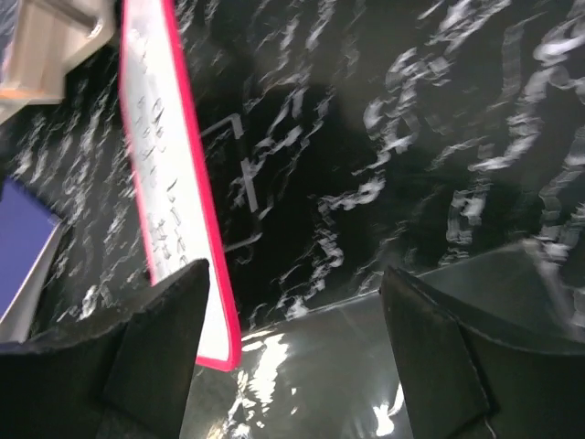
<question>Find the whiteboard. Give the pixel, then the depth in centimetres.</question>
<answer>(175, 202), 27 cm</answer>
